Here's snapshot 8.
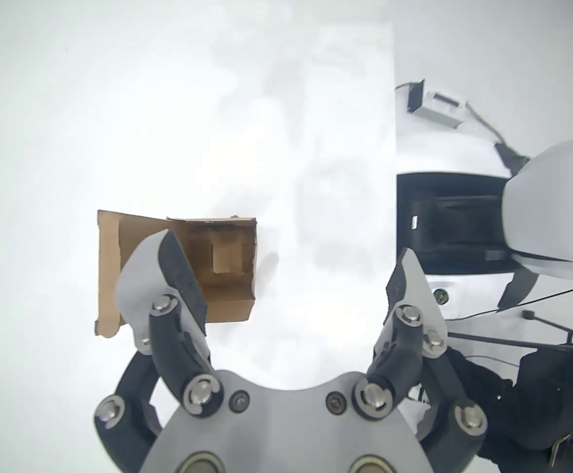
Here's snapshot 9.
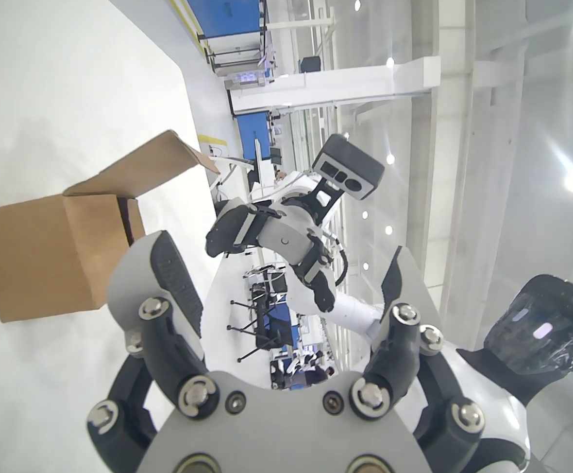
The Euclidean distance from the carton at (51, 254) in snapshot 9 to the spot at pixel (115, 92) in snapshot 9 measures 32 centimeters.
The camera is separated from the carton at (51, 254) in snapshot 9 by 14 centimeters.
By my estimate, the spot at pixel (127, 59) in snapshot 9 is 37 centimeters from the camera.
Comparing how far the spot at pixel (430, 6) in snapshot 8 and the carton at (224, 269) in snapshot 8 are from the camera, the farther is the spot at pixel (430, 6) in snapshot 8.
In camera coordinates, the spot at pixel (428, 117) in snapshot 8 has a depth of 106 centimeters.
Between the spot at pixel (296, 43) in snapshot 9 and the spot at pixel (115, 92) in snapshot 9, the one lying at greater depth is the spot at pixel (296, 43) in snapshot 9.
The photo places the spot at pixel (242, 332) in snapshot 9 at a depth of 345 centimeters.
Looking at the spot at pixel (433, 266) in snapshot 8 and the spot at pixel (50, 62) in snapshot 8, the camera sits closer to the spot at pixel (50, 62) in snapshot 8.
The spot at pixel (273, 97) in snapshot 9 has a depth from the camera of 463 centimeters.
